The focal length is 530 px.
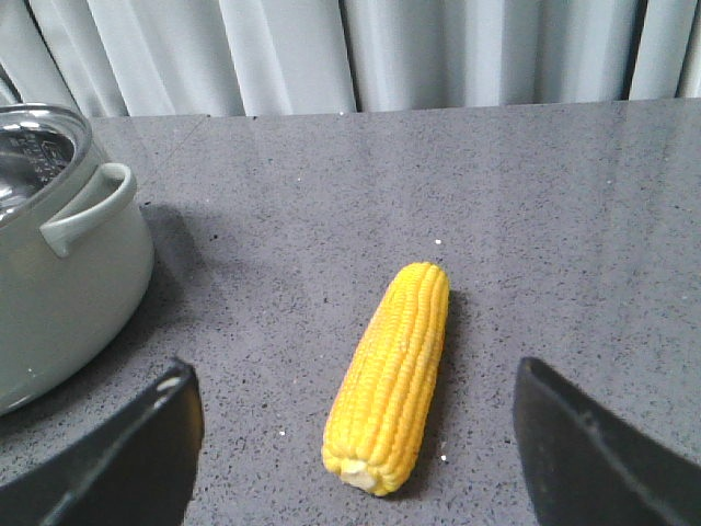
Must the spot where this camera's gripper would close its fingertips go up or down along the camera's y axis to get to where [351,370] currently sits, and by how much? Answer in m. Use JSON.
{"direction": "down", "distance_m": 0.036}

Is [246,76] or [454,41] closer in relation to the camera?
[454,41]

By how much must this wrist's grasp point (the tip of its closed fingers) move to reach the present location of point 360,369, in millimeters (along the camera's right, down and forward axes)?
(3, 34, 181)

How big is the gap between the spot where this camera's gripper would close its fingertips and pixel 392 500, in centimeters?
19.5

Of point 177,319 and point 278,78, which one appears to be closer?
point 177,319

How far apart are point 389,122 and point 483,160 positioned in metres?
0.142

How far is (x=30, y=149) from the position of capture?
447mm

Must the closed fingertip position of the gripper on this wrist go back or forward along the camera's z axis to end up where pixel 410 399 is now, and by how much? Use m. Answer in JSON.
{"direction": "forward", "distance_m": 0.168}

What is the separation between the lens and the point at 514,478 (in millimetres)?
284

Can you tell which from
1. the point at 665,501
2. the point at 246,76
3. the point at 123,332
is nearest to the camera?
the point at 665,501

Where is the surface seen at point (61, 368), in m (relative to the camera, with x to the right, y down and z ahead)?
(-0.192, 0.077, 0.355)

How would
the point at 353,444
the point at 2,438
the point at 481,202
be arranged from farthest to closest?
1. the point at 481,202
2. the point at 2,438
3. the point at 353,444

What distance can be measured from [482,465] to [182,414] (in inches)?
9.06

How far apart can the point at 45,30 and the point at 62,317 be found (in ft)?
1.786

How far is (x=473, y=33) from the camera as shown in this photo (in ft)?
1.936

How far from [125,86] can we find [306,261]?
17.60 inches

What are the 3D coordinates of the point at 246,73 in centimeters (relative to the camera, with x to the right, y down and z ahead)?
(-13.4, -22.0, 66.7)

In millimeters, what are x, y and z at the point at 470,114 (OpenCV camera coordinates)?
(130, -154, 607)

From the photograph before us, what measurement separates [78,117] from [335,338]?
25.6cm

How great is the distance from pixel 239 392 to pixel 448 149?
1.089 feet

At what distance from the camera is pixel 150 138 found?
0.683 metres

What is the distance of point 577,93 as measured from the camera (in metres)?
0.607

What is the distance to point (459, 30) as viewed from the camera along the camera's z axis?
603mm

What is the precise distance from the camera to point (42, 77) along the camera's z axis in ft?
2.469

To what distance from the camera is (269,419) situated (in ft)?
1.097

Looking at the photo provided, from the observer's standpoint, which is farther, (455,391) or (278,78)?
(278,78)

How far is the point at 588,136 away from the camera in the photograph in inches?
20.99
